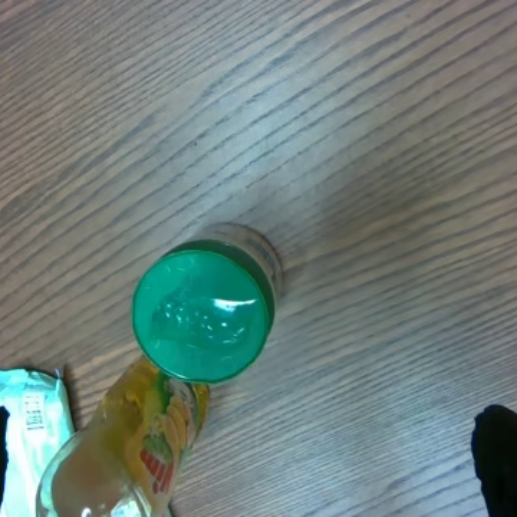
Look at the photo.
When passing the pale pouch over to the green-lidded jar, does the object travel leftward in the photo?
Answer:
no
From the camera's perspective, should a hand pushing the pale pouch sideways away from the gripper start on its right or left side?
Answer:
right
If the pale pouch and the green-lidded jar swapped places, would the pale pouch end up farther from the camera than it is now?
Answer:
no
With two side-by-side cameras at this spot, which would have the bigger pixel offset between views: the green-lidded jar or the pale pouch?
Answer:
the green-lidded jar
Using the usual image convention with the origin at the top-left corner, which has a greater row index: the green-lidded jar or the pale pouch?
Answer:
the pale pouch
